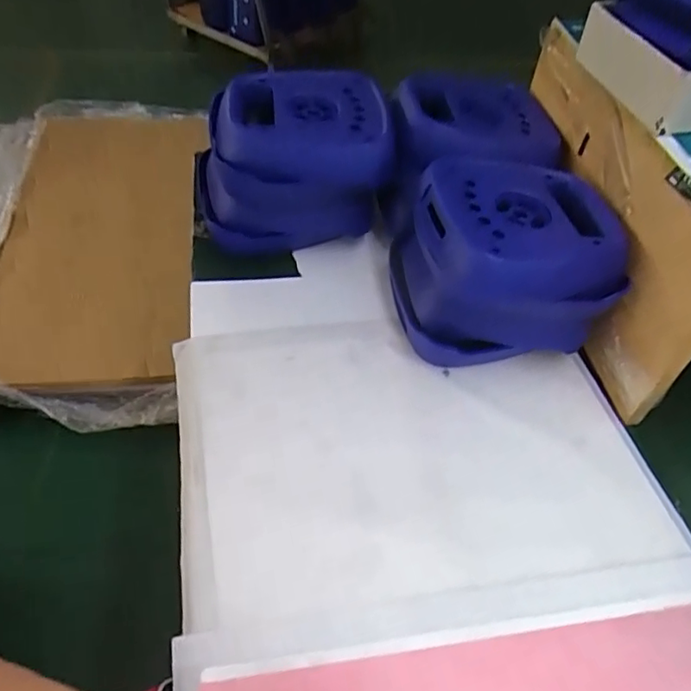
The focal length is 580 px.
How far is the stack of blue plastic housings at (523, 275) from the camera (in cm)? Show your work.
Edge pixels: (389, 261), (628, 261)
Physical size ≈ 22.8 cm
Size in pixels = 628 - 389 = 239 px
Depth = focal length · physical size / size in pixels = 580 · 22.8 / 239 = 55.3 cm
